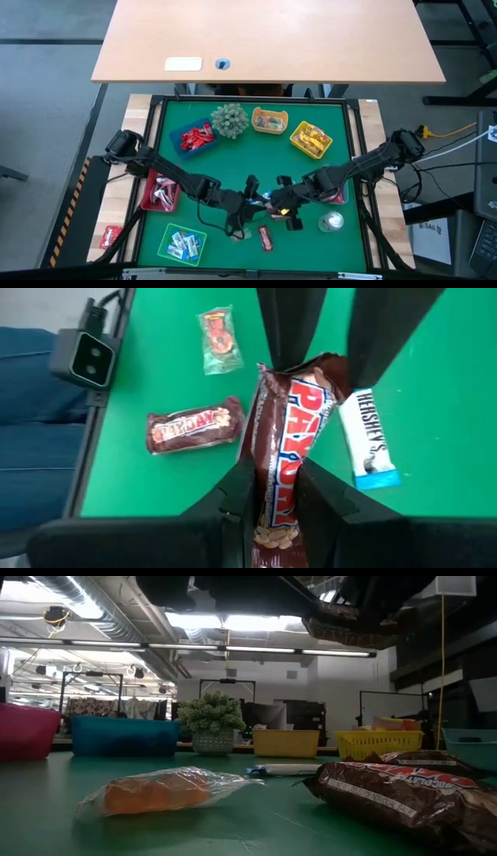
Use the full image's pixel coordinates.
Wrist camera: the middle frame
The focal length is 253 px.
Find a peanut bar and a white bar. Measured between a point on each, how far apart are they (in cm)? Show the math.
Peanut bar: at (291, 444), depth: about 8.7 cm
White bar: at (369, 435), depth: about 21.5 cm
Gap in the image plane: about 8.9 cm
Depth gap = 21.5 - 8.7 = 12.8 cm
Distance = sqrt(gap in the image plane^2 + depth gap^2) = sqrt(8.9^2 + 12.8^2) = 15.6 cm
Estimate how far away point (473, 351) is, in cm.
21.8
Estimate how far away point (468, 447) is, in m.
0.205
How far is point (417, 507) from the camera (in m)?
0.203
